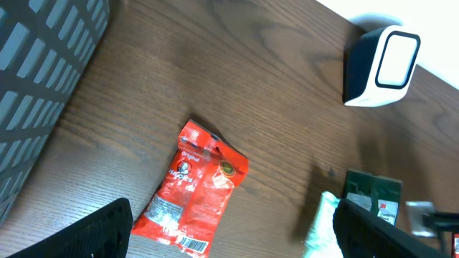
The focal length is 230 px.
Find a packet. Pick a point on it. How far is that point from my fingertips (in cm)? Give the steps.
Where the fingertips would meet: at (228, 211), depth ≈ 9.5 cm
Packet: at (179, 219), depth ≈ 29.7 cm
Forward = object depth - fingertip depth = 29.7 - 9.5 = 20.2 cm
Right of the fingertips ≈ -6.5 cm
Down from the fingertips ≈ 8.2 cm
Distance = √(forward² + right² + down²) = √(20.2² + (-6.5)² + 8.2²) = 22.7 cm
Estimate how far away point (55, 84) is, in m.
0.20
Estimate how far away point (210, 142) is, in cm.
32.5
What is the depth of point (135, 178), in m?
0.31
